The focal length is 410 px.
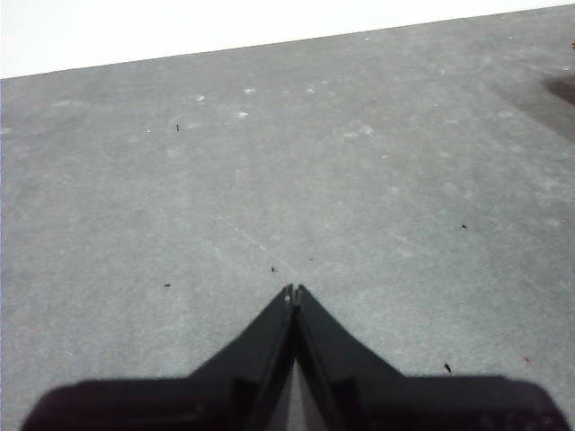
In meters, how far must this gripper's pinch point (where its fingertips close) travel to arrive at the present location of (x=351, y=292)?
0.139

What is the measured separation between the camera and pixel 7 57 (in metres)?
0.619

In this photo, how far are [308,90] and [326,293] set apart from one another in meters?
0.344

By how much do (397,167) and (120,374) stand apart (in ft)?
0.907

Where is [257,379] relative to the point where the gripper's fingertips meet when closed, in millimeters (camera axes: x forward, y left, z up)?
(-56, 7, -4)

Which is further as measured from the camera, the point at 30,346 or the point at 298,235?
the point at 298,235

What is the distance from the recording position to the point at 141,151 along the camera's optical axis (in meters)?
0.428

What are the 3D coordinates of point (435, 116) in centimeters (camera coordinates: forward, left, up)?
(45.3, -15.6, 11.1)

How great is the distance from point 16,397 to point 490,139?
0.426 meters

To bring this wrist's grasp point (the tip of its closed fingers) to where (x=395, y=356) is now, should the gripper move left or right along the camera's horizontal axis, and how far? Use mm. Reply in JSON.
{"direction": "right", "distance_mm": 56}

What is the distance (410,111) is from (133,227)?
321mm

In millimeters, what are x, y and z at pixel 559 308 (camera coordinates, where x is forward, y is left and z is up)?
(245, -158, -55)

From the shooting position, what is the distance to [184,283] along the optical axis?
0.278m

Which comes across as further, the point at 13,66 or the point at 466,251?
the point at 13,66

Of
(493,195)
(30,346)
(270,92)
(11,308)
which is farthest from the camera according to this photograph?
(270,92)

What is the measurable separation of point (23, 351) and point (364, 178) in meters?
0.280

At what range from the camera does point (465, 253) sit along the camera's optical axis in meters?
0.285

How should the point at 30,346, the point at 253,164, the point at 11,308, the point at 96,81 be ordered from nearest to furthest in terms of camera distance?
the point at 30,346 → the point at 11,308 → the point at 253,164 → the point at 96,81

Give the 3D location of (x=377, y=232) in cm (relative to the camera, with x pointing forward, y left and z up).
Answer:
(30.8, -6.3, -1.2)

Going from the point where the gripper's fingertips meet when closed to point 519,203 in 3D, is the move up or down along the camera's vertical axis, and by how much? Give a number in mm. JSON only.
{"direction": "up", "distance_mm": 37}

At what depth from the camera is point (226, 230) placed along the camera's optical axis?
12.61 inches

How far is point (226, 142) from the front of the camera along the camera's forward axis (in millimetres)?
434

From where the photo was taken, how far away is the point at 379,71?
0.571m

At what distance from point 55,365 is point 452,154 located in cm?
35.5

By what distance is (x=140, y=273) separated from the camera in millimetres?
289

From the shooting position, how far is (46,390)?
22.2cm

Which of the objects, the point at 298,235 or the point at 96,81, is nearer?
the point at 298,235
